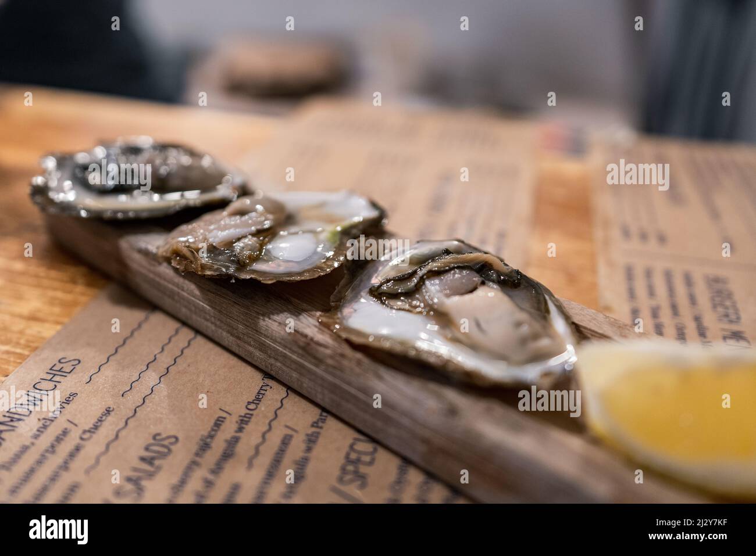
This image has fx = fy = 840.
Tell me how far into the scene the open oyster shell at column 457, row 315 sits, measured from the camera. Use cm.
28.4
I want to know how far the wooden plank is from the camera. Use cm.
28.3
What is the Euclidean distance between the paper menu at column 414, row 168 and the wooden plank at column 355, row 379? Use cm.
28.5
